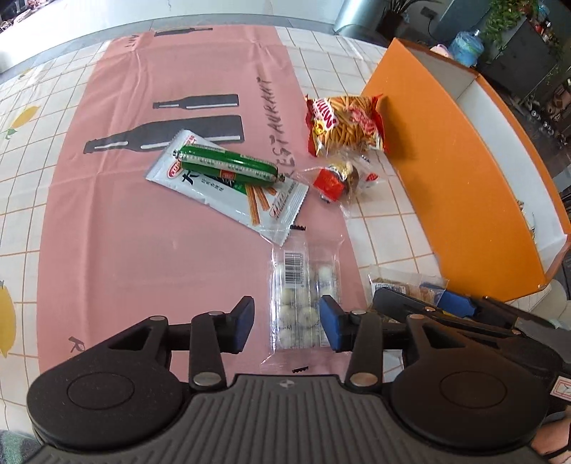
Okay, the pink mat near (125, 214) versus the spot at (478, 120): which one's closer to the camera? The pink mat near (125, 214)
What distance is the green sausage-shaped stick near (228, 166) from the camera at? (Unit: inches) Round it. 8 inches
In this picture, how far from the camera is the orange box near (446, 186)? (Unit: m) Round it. 0.22 metres
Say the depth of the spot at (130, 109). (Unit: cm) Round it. 24 centimetres
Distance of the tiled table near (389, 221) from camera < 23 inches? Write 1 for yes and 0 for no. 1
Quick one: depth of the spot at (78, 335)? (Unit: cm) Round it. 15 centimetres
